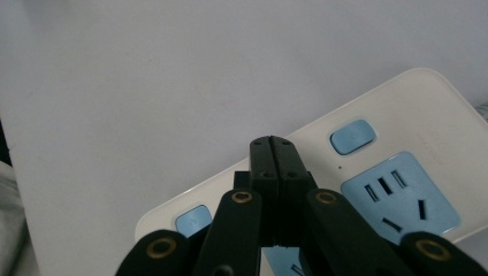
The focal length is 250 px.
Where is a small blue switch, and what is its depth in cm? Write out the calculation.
Pixel: (355, 135)
Opposite edges: (334, 146), (371, 127)
Span in pixels = √((371 - 334)² + (146 - 127)²) = 42 px
Real span ≈ 1.8 cm
Distance = focal length × real span / span in pixels = 250 × 1.8 / 42 = 10.7 cm
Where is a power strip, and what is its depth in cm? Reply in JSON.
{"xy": [412, 117], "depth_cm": 10.9}
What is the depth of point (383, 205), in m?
0.103
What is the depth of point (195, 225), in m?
0.118
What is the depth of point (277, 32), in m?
0.167
